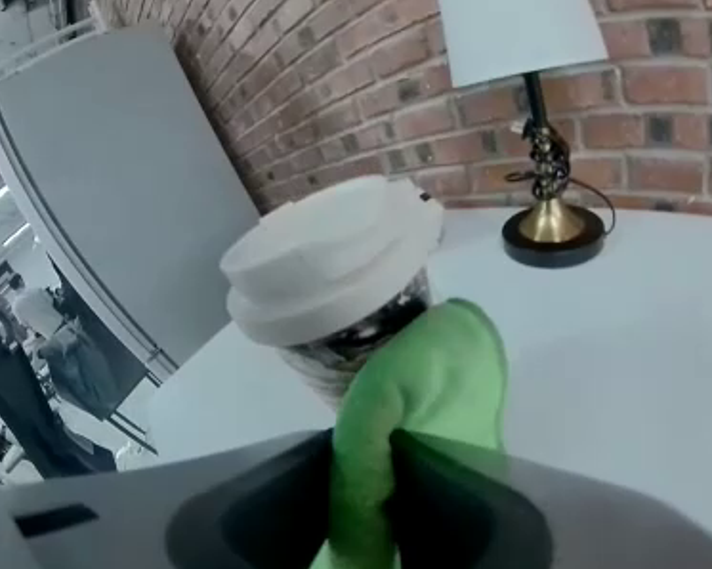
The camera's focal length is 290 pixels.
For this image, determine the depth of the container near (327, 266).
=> 8.4 cm.
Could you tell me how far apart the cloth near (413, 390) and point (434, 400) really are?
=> Around 1.0 cm.
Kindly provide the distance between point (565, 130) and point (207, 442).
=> Just about 61.6 cm.
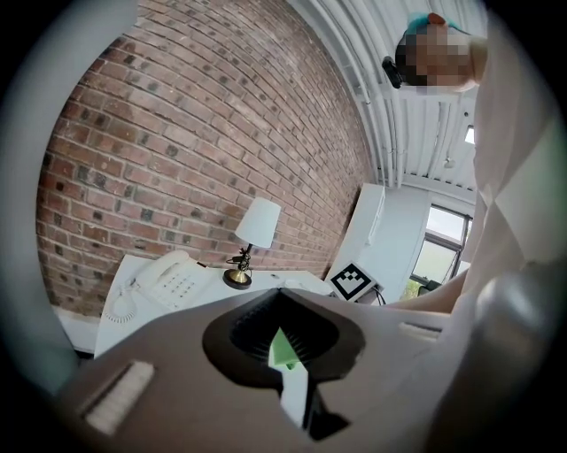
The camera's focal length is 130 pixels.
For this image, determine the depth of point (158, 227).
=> 38.5 cm.
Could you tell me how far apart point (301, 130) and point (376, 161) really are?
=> Around 212.5 cm.
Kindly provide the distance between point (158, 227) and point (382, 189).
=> Just about 200.0 cm.
